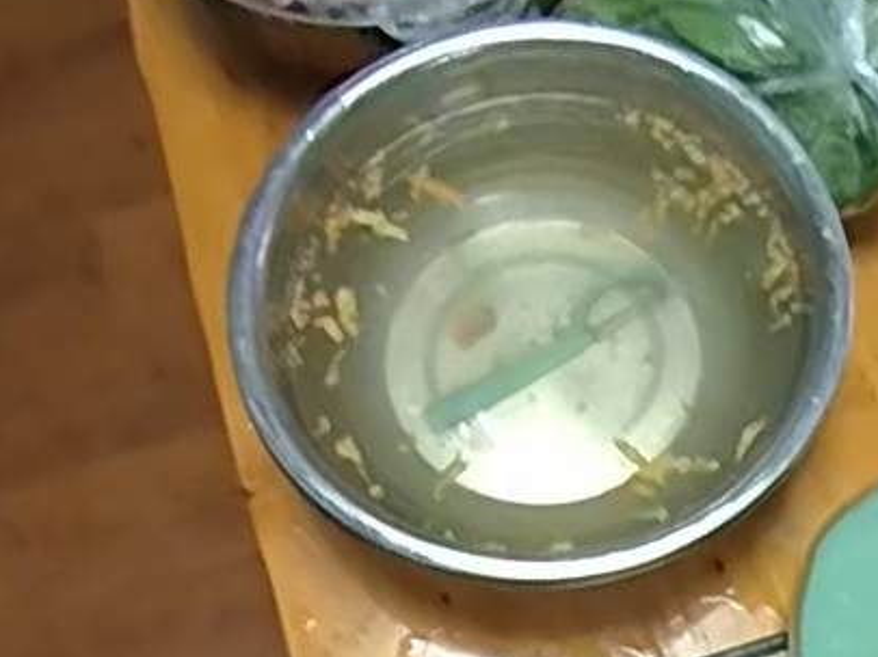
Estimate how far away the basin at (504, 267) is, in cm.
62.1
